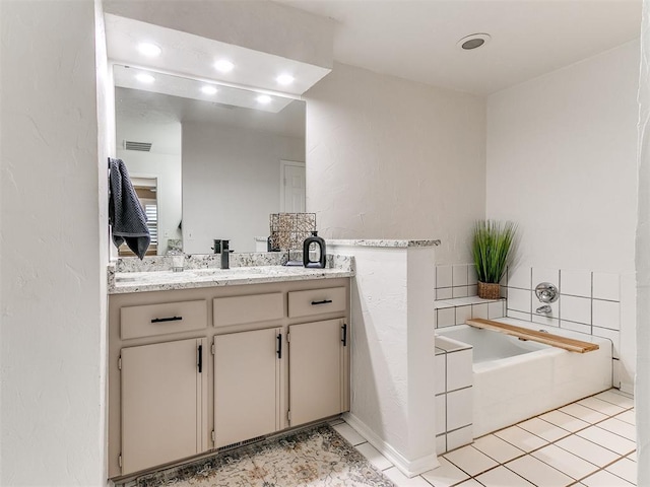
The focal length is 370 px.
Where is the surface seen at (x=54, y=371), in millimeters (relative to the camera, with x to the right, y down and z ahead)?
(-854, 406, 1174)

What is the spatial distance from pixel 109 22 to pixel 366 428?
2.33 meters

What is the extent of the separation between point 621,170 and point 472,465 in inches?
83.6

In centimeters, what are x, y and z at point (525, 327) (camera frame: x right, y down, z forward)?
(153, 64, 284)

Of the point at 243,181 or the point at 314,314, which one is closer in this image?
the point at 314,314

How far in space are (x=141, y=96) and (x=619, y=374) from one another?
3511 mm

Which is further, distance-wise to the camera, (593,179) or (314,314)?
(593,179)

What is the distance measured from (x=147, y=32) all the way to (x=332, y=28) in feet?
3.25

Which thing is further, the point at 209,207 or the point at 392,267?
the point at 209,207

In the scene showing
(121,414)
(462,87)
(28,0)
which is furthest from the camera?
(462,87)

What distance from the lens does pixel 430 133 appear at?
307 cm

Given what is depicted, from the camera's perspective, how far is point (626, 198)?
245 cm

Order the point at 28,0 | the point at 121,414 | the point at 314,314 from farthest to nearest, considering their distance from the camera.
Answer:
the point at 314,314, the point at 121,414, the point at 28,0

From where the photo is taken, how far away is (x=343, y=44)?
241cm

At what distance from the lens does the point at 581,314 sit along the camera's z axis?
2.69 metres

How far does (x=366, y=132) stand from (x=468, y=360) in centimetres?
173

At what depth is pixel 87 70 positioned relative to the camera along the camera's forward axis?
1188 mm

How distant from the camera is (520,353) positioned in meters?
2.64

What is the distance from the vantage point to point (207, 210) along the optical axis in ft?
7.62

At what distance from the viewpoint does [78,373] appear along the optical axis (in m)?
1.20

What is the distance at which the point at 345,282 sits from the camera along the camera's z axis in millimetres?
2070

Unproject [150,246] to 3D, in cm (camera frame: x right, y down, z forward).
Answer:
(-102, 1, 217)

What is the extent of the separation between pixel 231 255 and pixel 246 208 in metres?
0.32
